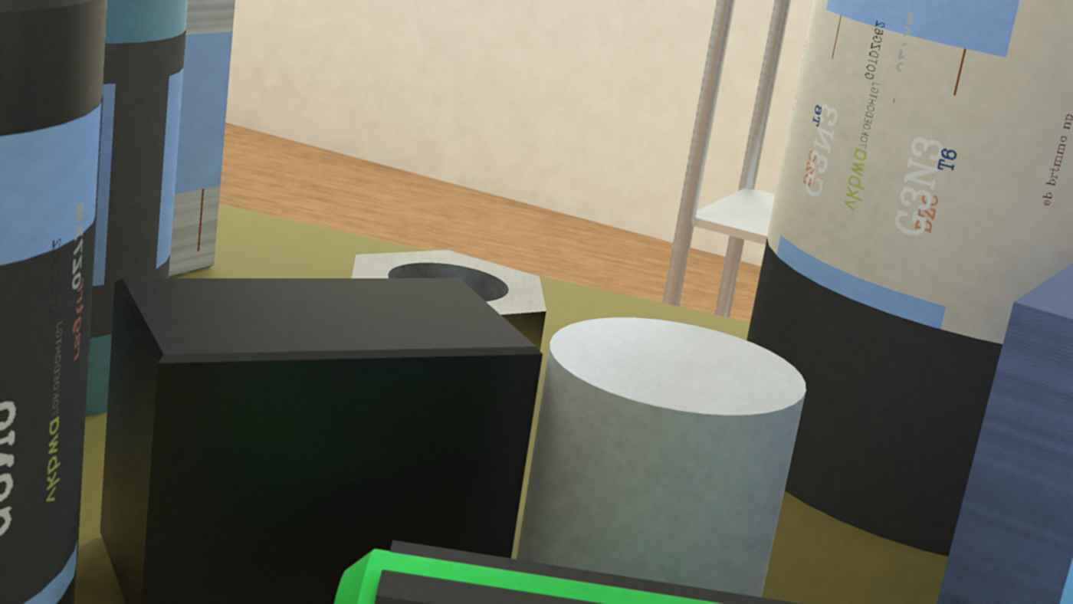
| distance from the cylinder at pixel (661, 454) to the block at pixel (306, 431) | 5cm |
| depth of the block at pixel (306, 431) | 20cm |
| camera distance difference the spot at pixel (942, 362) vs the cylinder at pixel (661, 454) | 6cm |
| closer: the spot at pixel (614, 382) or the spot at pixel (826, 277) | The spot at pixel (614, 382) |
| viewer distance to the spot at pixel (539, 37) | 384cm |
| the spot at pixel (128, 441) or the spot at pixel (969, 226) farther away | The spot at pixel (969, 226) |
